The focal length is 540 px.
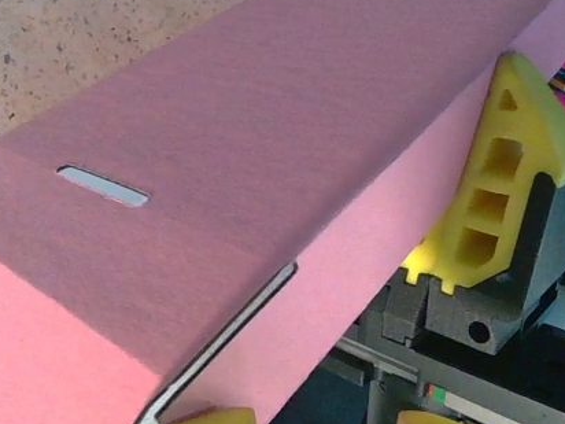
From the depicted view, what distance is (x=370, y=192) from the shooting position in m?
0.11

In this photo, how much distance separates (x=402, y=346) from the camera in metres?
0.15

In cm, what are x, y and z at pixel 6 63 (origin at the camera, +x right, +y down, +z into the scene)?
(-13.2, -7.0, 26.7)

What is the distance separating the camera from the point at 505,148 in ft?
0.45

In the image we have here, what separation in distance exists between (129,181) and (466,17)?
0.11 metres

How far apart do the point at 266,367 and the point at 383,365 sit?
7.5 cm

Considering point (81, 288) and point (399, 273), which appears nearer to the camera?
point (81, 288)

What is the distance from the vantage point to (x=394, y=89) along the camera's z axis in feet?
0.43

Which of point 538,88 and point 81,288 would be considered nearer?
point 81,288

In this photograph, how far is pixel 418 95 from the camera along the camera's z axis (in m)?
0.13

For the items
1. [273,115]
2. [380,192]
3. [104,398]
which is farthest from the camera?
[273,115]

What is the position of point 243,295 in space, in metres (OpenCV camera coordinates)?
(-0.006, 0.014, 0.087)

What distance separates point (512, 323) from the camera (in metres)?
0.14

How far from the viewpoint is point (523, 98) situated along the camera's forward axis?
13.3 centimetres

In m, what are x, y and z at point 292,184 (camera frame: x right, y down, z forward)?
(0.002, -0.005, 0.108)

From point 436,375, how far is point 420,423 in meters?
0.07

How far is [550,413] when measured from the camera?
0.395ft

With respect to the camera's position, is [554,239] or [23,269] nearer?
[23,269]

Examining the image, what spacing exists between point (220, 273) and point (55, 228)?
3.8 cm

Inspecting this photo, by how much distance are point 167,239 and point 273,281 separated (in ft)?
0.07

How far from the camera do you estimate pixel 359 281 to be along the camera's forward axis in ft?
0.37

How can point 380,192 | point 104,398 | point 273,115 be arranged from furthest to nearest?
point 273,115 → point 380,192 → point 104,398

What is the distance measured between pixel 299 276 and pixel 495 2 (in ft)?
0.39
